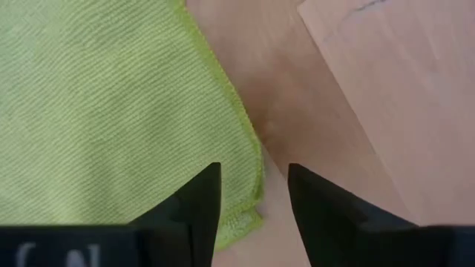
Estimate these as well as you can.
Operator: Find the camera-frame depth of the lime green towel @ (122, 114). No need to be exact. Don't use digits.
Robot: eleven centimetres
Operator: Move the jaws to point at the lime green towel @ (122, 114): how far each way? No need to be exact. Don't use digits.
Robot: left by six centimetres and up by three centimetres
